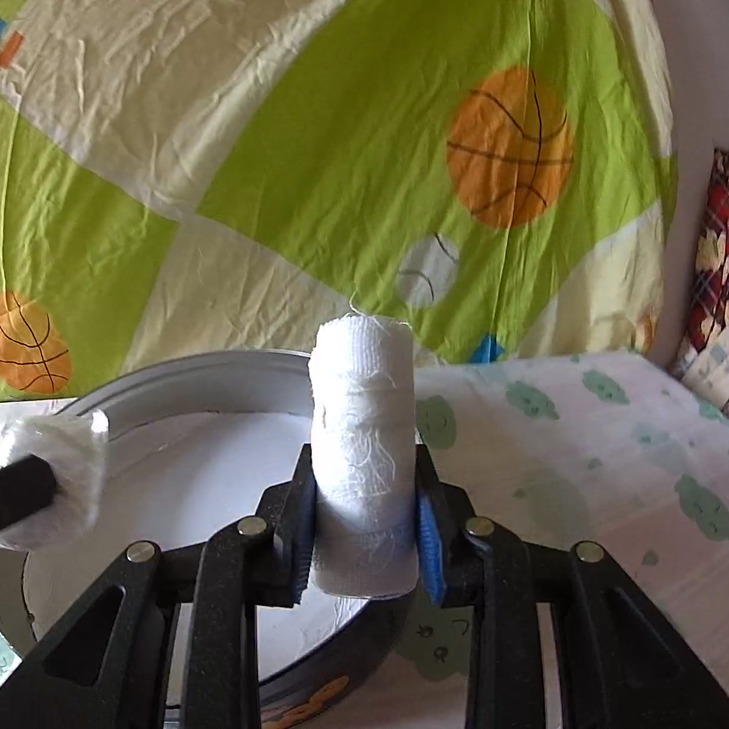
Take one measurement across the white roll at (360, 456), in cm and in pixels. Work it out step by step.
Actual span ≈ 2.8 cm
Edges: (312, 457), (414, 455)
Span in the image = √((414 - 312)² + (457 - 455)²) = 102 px
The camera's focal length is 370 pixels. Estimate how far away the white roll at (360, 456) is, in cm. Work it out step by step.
Distance from the camera = focal length × actual span / span in the image = 370 × 2.8 / 102 = 10.2 cm
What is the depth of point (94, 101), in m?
0.200
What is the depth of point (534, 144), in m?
0.280
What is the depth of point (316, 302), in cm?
34.8
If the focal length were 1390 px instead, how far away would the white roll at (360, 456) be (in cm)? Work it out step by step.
Distance from the camera = focal length × actual span / span in the image = 1390 × 2.8 / 102 = 38.2 cm
